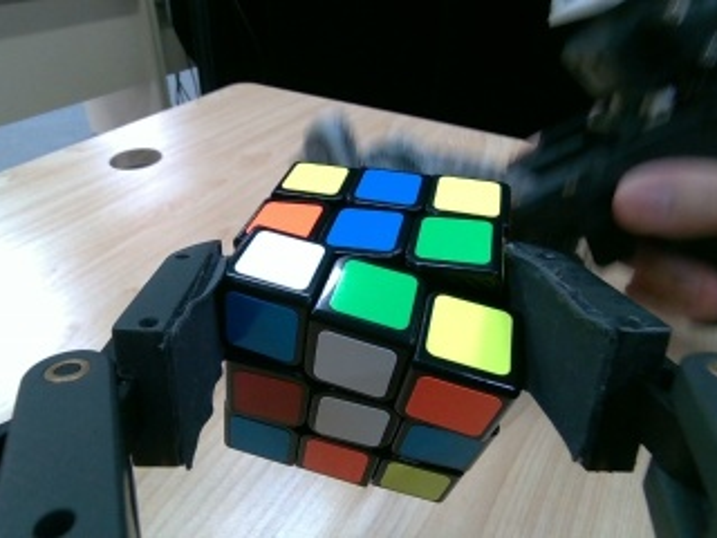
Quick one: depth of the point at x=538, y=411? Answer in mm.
241mm

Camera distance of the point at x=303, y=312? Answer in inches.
3.3in

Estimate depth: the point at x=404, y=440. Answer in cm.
9.5cm

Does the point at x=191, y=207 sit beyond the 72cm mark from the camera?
no

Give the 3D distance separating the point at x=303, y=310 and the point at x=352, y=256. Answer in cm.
1.5cm

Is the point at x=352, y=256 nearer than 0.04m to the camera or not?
no

